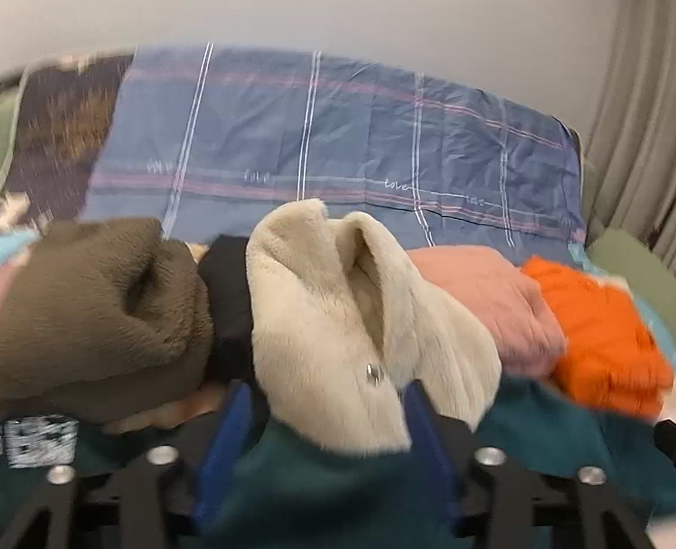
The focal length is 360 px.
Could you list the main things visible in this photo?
The photo shows brown, black, cream, pink, orange and dark teal fabric items, a draped blue cloth, a curtain, a black-and-white patterned marker and parts of a gripper.
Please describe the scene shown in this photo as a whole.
Several soft fabric items, including brown and cream fleece pieces and pink and orange folded pieces, are gathered on and around a dark teal cloth. A blue cloth with white and pink lines is draped behind them, with a plain pale wall and a grey curtain in the background. Parts of a gripper with blue fingers appear in the foreground.
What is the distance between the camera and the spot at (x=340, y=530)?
0.234 m
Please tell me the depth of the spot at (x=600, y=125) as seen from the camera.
1.213 m
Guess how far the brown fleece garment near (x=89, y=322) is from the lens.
0.237 m
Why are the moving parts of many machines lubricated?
Lubrication reduces friction and wear between parts that move against one another.
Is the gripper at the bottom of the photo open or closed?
The gripper is open.
